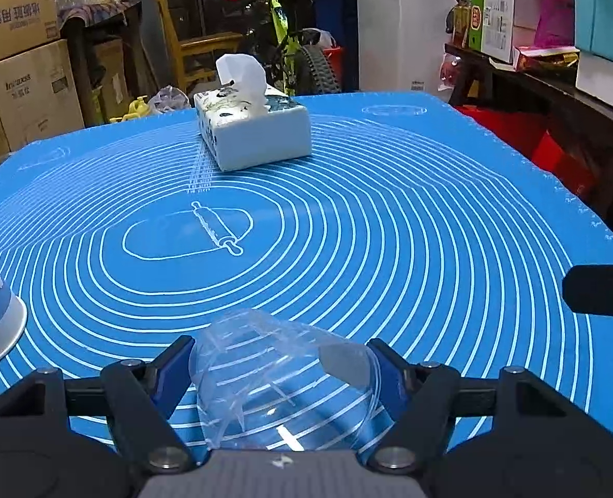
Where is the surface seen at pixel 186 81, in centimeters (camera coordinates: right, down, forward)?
(-61.3, -87.3, 181.0)

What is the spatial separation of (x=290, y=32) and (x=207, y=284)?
1.024 metres

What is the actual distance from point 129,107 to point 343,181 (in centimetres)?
154.4

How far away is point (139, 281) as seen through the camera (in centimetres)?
22.5

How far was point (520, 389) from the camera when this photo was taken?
84mm

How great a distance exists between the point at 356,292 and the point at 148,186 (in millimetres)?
224

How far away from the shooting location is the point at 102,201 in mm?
313

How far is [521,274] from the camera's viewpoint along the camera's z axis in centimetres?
21.7

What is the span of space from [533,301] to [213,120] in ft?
0.936

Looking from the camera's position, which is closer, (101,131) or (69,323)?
(69,323)

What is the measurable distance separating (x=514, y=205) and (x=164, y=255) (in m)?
0.271

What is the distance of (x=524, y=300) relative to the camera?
0.200 m

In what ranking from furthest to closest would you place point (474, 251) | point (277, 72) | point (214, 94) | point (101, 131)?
point (277, 72) > point (101, 131) > point (214, 94) > point (474, 251)

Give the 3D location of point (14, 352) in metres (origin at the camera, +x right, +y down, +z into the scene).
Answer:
(-0.171, 0.061, 0.174)

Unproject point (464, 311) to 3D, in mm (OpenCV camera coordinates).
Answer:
(87, 33, 197)

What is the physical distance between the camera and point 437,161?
13.80 inches

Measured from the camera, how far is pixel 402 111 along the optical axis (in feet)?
1.568

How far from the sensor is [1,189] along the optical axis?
366mm

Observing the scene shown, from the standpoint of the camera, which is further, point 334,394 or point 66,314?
point 66,314

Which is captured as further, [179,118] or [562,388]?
[179,118]

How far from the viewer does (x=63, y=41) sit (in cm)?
91.4

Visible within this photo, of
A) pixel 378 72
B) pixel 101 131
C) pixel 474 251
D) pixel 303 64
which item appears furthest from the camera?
pixel 378 72

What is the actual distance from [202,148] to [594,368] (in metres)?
0.394
